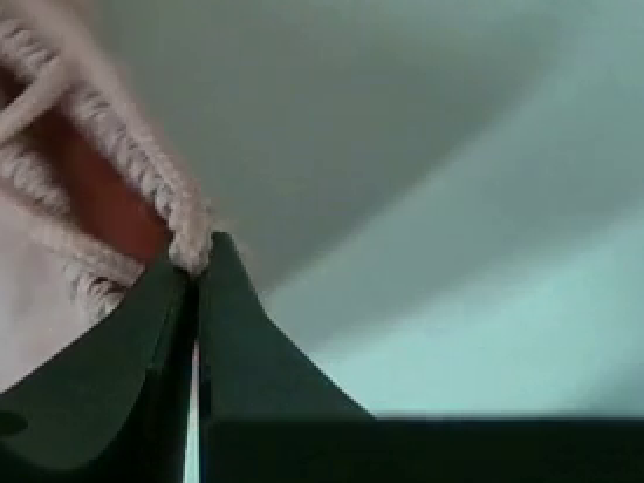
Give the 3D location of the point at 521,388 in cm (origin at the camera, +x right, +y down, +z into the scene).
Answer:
(7.7, 5.6, 37.3)

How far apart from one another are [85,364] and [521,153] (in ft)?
0.875

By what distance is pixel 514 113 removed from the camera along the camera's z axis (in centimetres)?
33.2

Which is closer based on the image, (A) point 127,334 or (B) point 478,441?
(B) point 478,441

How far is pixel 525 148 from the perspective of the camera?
13.21 inches

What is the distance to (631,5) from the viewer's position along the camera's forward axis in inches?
12.05

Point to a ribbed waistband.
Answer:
(17,59)

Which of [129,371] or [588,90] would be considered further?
[588,90]

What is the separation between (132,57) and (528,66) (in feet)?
0.524

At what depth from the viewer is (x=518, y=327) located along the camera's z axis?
363 millimetres

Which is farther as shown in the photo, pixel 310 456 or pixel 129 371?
pixel 129 371

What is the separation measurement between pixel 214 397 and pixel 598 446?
0.054 meters

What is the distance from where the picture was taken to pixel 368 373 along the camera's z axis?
393mm

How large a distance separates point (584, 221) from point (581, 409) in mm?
77

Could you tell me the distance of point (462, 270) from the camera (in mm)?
362

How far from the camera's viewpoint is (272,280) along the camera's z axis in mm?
391

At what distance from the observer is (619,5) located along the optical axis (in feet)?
1.008

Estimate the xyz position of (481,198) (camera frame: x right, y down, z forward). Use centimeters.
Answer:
(5.9, -1.7, 34.8)
